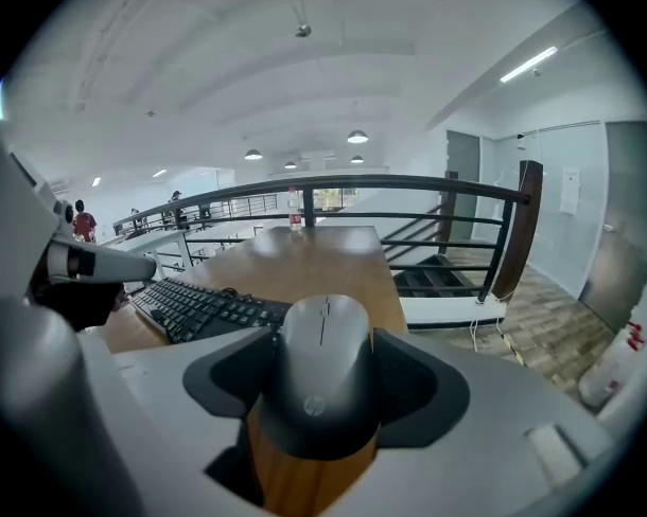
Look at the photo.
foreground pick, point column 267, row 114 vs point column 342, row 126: point column 267, row 114
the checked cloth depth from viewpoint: not in the image
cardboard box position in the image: can't see any cardboard box
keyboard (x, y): column 200, row 305
